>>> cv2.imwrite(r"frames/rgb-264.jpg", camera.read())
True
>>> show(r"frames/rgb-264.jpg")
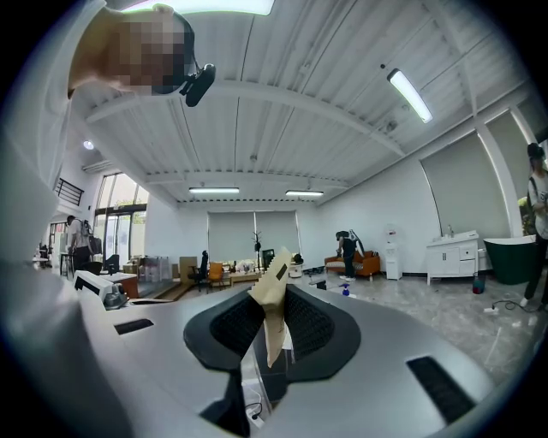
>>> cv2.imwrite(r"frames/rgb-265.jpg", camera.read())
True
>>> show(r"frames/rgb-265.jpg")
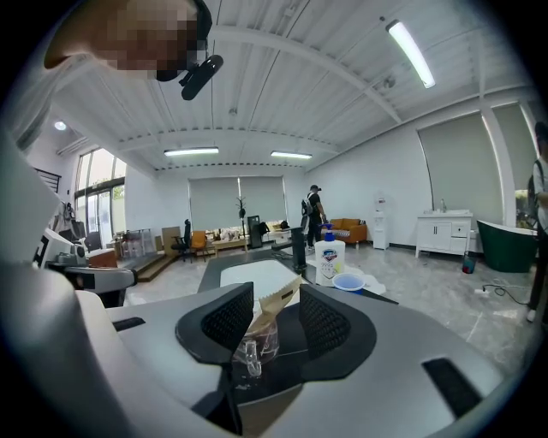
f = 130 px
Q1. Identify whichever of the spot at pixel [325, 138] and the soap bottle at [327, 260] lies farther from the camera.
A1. The spot at pixel [325, 138].

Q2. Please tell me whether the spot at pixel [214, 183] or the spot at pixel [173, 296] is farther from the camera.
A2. The spot at pixel [214, 183].

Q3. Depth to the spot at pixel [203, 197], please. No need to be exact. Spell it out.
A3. Three hundred ninety-three centimetres.

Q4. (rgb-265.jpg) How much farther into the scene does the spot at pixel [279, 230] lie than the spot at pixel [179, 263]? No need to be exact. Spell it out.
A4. One hundred eighty centimetres.

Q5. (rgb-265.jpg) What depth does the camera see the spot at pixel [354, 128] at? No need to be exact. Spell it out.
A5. Two hundred forty-two centimetres.

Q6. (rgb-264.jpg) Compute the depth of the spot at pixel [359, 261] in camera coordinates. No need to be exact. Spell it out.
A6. Three hundred twenty-one centimetres.

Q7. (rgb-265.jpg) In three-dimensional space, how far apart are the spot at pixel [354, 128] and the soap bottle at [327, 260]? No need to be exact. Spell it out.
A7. Three hundred fifty-five centimetres.

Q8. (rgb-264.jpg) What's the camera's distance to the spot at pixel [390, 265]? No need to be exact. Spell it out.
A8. Two hundred twenty-seven centimetres.

